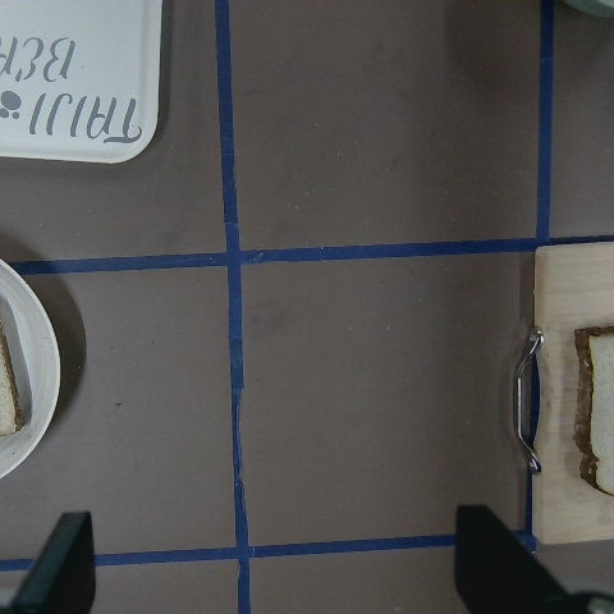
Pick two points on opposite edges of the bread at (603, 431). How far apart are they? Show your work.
Real size ≈ 12.7 cm
Endpoints: (603, 328), (603, 491)
Apparent size = 491 - 328 = 163 px
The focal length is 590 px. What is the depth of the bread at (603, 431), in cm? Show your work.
Distance = focal length * real size / apparent size = 590 * 12.7 / 163 = 46.0 cm
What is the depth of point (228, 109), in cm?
43.3
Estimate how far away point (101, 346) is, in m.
0.456
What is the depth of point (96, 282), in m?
0.448
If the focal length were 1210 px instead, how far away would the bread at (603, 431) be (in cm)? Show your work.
Distance = focal length * real size / apparent size = 1210 * 12.7 / 163 = 94.3 cm
